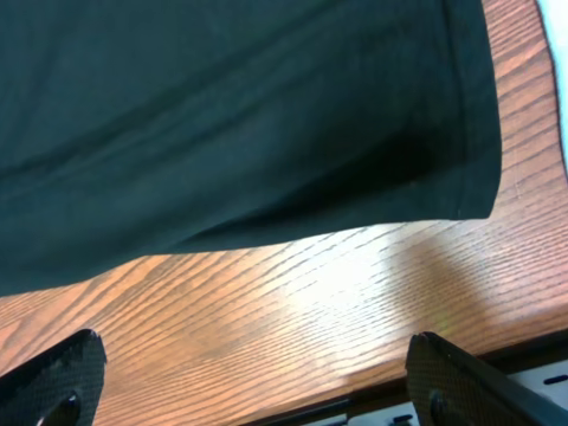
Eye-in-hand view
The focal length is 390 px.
remaining TCP advance to the black cloth at (111, 131)?
Answer:
19.6 cm
Relative to the gripper's current aim, how far over and up or down is the black cloth at (111, 131)?
Answer:
10.2 cm left, 1.0 cm up
